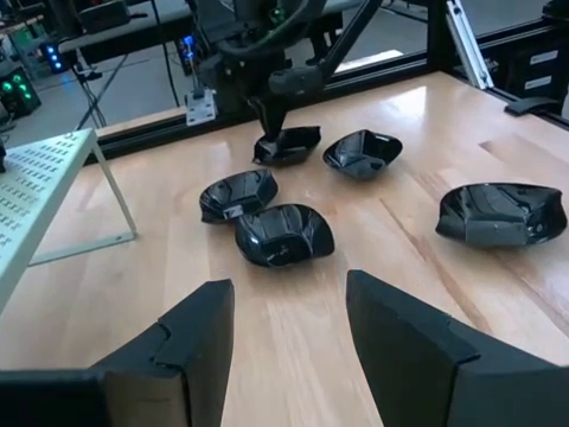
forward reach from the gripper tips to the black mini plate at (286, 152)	40.4 cm
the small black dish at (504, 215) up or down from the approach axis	down
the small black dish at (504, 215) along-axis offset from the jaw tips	19.5 cm
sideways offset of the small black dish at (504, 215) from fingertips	19.5 cm right
